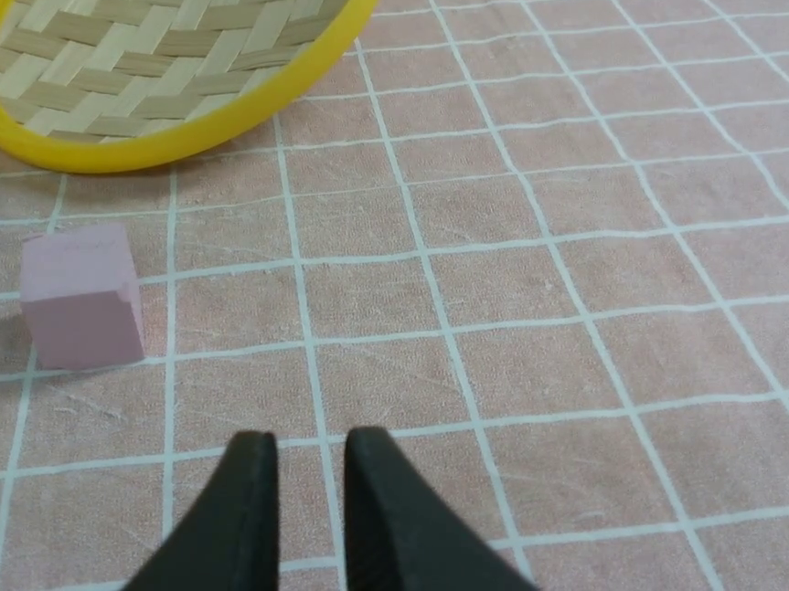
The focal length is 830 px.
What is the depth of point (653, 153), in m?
0.351
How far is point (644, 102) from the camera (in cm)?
38.0
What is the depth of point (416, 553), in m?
0.081
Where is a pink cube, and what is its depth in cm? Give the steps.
Pixel: (79, 277)
Endpoints: (70, 230), (90, 368)
Apparent size = sqrt((90 - 70)^2 + (368 - 230)^2) = 139 px
Physical size ≈ 4.7 cm
Distance from the camera = focal length * physical size / apparent size = 830 * 4.7 / 139 = 28.1 cm
